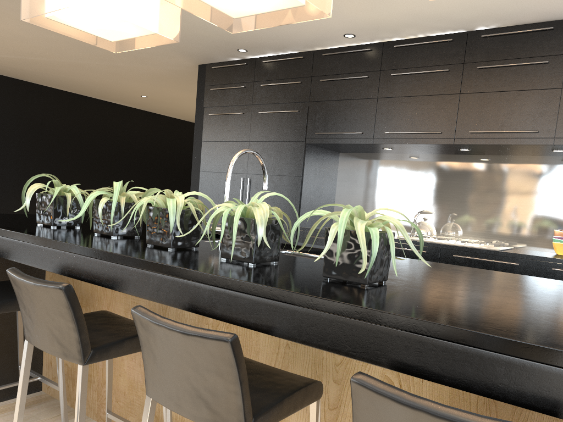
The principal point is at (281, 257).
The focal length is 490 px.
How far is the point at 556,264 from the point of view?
11.6ft

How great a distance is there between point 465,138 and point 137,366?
303 cm

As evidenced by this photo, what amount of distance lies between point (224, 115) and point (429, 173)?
229 centimetres

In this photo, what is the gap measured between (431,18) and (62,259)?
3.27 m

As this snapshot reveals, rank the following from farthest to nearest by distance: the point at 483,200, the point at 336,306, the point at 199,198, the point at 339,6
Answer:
the point at 199,198 → the point at 483,200 → the point at 339,6 → the point at 336,306

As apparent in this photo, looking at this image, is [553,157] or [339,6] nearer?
[339,6]

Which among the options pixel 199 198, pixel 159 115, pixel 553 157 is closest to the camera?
pixel 553 157

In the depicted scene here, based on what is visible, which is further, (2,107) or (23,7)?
(2,107)

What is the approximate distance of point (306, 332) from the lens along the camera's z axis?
3.71ft

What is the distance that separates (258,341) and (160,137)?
838cm

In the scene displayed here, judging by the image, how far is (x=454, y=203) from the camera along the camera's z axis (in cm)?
462

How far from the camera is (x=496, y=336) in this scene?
890 mm

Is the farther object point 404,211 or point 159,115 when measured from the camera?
point 159,115

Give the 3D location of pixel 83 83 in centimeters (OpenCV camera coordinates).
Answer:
(-292, -257, 716)

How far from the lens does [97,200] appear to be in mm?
2021

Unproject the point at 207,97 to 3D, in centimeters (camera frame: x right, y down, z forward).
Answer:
(-84, -181, 548)

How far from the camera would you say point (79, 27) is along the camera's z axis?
2499 mm

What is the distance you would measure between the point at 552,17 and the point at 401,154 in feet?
5.75

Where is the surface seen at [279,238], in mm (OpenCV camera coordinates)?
(-6, -64, 1616)

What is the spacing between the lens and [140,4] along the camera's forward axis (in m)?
2.29

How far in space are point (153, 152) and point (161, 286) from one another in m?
8.60

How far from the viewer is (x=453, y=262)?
13.0 ft

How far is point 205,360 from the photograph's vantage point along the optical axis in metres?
1.19
